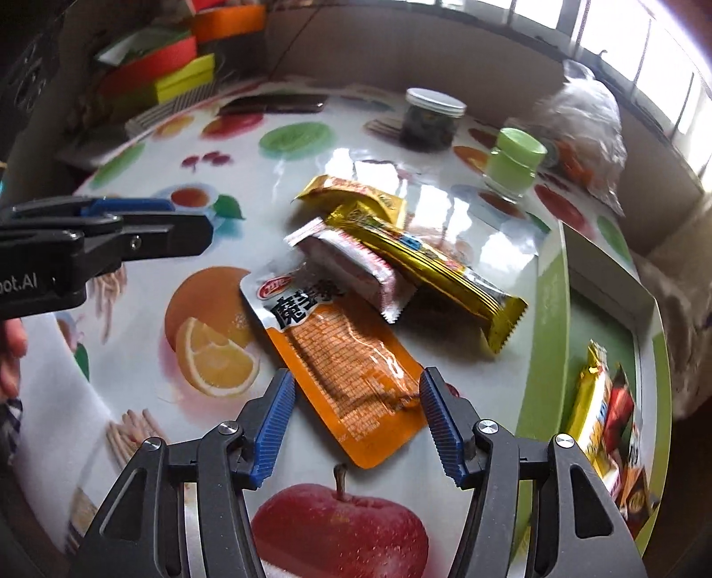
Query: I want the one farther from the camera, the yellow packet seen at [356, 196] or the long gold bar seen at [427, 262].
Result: The yellow packet
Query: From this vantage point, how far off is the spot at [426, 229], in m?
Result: 0.190 m
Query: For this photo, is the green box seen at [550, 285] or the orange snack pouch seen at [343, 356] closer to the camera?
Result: The orange snack pouch
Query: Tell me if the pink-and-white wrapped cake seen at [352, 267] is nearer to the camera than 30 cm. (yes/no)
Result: Yes
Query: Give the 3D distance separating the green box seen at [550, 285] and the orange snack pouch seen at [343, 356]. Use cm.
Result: 14.1 cm
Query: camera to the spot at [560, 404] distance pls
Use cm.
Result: 8.9 cm
